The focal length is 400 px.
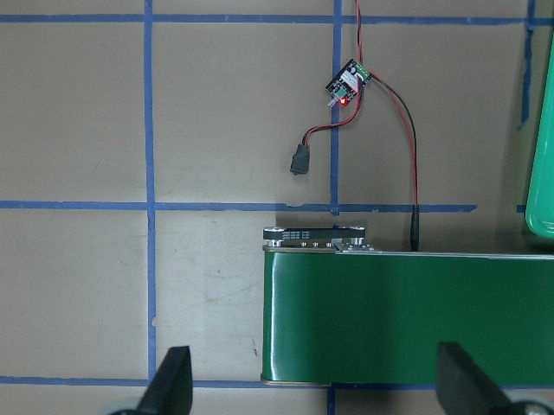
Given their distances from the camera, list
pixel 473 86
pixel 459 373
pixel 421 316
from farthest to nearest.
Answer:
pixel 473 86
pixel 421 316
pixel 459 373

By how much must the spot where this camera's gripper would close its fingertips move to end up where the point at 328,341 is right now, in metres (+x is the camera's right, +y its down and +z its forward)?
(0.044, 0.095, 0.299)

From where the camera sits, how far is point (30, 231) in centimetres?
52.8

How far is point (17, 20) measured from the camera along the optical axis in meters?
0.51

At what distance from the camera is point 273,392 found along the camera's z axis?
0.54m

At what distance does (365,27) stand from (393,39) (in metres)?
0.04

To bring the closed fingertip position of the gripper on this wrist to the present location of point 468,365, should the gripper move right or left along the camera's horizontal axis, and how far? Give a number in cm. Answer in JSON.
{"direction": "right", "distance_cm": 4.7}

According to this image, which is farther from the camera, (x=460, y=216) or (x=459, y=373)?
(x=460, y=216)

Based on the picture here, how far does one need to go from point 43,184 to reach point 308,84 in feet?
1.21

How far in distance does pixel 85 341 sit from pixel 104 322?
0.04 m

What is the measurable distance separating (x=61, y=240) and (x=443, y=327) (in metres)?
0.49

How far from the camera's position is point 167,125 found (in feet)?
1.70

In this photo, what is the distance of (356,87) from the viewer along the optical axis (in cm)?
50.3

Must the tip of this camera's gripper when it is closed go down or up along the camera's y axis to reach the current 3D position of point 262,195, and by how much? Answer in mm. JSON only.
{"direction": "up", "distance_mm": 75}

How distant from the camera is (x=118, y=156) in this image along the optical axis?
521 millimetres

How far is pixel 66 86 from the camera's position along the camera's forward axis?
0.52 meters

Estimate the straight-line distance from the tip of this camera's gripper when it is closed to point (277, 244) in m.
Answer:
0.30

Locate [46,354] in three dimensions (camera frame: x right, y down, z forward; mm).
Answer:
(-314, 196, 539)

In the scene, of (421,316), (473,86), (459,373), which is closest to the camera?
(459,373)

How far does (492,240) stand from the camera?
20.66 inches

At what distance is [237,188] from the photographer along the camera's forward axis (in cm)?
52.3

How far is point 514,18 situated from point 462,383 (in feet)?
1.77

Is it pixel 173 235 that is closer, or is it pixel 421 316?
pixel 421 316

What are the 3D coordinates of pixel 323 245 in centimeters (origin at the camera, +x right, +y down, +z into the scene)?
(5.1, 4.3, 46.6)

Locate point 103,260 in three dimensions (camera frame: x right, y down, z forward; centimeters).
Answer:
(-23.2, 6.8, 53.0)

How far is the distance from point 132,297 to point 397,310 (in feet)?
1.11
